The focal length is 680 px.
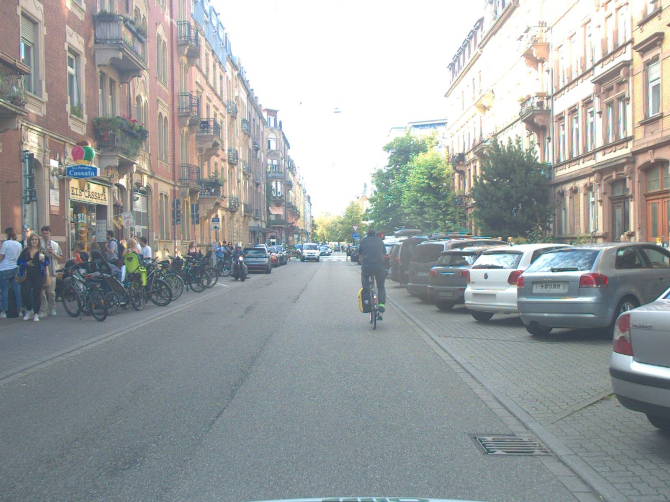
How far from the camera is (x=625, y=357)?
505 centimetres

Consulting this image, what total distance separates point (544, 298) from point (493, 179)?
26.3 meters

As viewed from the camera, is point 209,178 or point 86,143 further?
point 209,178

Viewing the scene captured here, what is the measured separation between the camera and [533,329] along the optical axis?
1097 cm

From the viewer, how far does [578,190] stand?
33.5m

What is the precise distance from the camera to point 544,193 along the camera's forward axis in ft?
116

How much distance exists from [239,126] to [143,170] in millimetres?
31177

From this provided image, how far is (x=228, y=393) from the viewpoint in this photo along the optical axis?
7.14 metres

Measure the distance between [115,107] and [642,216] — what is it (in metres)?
20.7

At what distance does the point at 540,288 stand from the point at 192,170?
30.3m

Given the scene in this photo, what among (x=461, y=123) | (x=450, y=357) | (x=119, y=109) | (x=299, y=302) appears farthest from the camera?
(x=461, y=123)

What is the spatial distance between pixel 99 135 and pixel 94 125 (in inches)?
21.5

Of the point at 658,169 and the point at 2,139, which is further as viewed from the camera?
the point at 658,169

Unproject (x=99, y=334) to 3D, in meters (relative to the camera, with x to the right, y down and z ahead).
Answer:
(-4.05, 1.37, 11.68)

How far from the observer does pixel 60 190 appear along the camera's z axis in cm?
2003

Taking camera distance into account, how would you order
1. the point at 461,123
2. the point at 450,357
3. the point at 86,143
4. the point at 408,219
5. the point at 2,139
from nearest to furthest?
the point at 450,357 → the point at 2,139 → the point at 86,143 → the point at 461,123 → the point at 408,219

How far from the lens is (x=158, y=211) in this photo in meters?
31.2

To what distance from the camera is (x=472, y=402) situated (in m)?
6.79

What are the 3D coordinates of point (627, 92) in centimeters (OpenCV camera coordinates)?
(1169, -602, 2686)

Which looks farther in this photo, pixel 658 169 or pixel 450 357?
pixel 658 169

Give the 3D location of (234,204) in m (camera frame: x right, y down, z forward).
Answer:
(-8.13, -3.61, 54.95)

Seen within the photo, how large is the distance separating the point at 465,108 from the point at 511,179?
26.0 m

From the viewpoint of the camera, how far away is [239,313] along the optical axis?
15.3 metres
